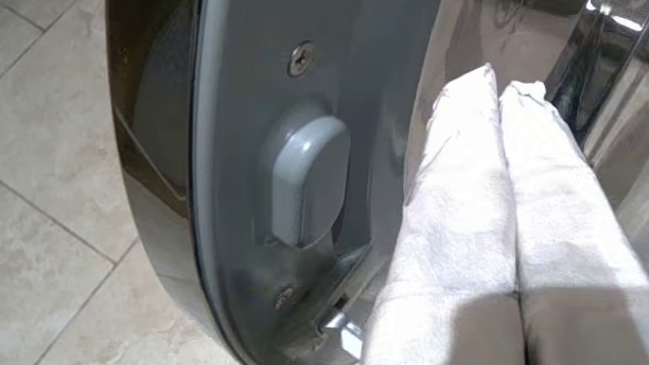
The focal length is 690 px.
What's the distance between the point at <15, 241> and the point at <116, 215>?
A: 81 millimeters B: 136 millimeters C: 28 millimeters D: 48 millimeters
B

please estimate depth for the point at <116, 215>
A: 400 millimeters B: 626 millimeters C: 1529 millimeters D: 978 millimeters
D

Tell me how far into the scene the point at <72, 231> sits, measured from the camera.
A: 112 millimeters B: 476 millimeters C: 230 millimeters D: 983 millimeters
D

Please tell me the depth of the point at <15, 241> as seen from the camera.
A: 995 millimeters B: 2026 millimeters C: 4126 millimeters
A

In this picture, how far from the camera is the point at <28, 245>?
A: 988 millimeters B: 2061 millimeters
A

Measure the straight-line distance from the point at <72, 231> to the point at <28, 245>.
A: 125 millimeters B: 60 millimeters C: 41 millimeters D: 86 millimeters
B

